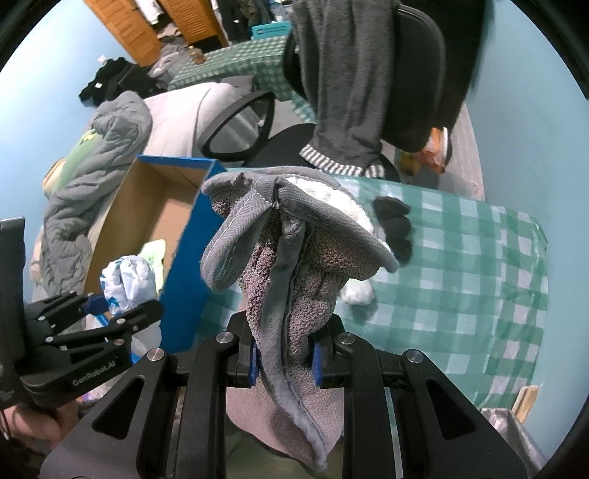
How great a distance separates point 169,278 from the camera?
251mm

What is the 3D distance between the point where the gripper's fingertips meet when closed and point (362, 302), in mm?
155

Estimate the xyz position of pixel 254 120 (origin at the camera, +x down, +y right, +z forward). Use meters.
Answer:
(-0.755, -0.193, 1.304)

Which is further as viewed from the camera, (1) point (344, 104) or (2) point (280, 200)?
(1) point (344, 104)

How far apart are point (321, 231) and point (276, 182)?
0.023m

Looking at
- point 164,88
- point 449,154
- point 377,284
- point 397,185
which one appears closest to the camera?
point 377,284

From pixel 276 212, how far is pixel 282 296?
3.1 cm

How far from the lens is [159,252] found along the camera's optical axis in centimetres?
40.0

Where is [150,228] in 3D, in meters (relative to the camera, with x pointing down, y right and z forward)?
(-0.023, -0.294, 0.432)

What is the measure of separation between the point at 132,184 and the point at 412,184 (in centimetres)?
55.0

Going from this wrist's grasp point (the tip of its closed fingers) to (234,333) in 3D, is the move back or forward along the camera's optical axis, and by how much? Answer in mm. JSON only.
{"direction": "back", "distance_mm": 42}

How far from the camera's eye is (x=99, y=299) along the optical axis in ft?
0.491

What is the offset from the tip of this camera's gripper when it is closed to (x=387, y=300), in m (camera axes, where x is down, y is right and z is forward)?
(0.047, 0.137, 0.149)

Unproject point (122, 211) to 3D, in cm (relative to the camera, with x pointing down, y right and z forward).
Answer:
(-5.4, -32.2, 36.5)

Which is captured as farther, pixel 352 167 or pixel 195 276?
pixel 352 167

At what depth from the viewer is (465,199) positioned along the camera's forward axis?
0.919 feet

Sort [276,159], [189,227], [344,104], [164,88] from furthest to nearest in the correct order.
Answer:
[164,88] → [276,159] → [344,104] → [189,227]

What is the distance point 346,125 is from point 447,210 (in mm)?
385

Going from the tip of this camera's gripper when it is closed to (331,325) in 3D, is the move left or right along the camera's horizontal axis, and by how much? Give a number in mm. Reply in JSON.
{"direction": "right", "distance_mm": 19}

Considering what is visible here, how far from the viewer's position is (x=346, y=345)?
7.9 cm

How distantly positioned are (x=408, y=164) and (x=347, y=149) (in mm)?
339

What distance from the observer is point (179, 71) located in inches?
56.32

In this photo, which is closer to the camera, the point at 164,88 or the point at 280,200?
the point at 280,200

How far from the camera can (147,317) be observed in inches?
5.87

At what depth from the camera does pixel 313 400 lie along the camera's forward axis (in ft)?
0.280

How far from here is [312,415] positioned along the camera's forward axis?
83mm

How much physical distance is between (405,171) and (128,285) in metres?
0.907
